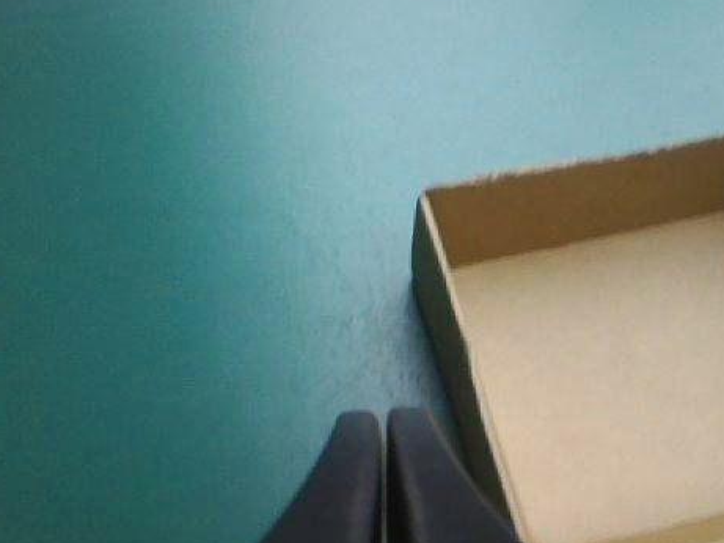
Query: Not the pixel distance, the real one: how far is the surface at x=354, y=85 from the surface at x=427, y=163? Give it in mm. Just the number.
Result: 82
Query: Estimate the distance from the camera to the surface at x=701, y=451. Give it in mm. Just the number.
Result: 428
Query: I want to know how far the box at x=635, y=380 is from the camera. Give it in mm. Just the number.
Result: 447
